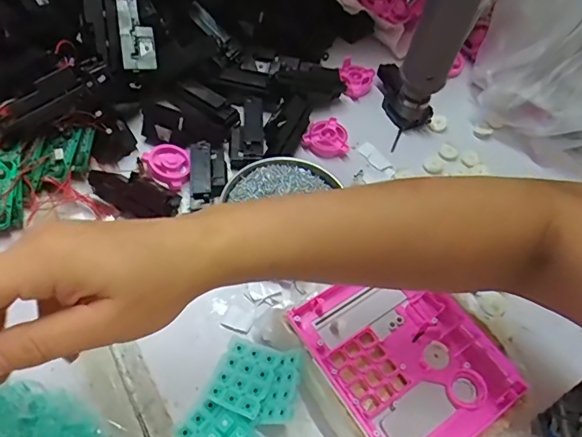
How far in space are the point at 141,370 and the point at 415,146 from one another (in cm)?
39.9

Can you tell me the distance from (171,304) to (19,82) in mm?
380

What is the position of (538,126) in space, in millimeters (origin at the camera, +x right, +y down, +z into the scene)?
(299, -111, 560)

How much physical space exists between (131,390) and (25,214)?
0.215 m

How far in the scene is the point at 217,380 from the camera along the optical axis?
15.67 inches

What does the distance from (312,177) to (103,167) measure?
238mm

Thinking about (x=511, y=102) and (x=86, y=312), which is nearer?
(x=86, y=312)

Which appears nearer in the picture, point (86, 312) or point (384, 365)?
point (86, 312)

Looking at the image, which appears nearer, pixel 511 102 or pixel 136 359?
pixel 136 359

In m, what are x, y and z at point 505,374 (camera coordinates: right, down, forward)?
(0.182, 0.132, 0.393)

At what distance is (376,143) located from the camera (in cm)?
58.7

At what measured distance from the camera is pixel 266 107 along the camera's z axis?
22.99 inches

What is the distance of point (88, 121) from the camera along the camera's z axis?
20.28 inches

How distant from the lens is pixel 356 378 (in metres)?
0.390

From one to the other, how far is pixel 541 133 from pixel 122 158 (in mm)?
503

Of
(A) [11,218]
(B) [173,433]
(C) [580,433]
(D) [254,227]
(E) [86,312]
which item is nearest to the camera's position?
(E) [86,312]

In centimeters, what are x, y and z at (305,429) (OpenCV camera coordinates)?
(1.3, 17.8, 39.4)

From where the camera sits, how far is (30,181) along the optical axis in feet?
1.598

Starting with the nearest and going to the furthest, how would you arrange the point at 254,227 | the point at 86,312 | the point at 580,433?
the point at 86,312, the point at 254,227, the point at 580,433

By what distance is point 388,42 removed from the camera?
69.8cm

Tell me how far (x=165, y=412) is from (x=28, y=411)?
0.412 feet

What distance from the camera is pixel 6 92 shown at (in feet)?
1.600

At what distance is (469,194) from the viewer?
0.965ft
